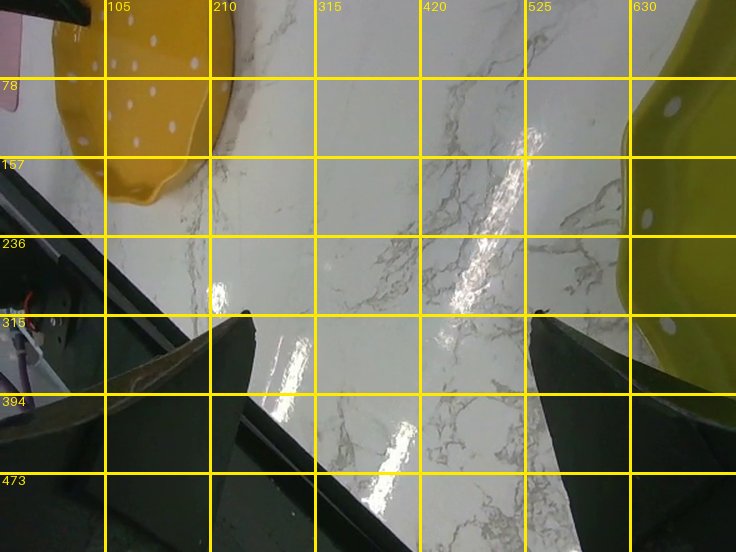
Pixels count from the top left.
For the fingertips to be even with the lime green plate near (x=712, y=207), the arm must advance 3.4cm.
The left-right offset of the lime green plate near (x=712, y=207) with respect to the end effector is 10.6cm right.
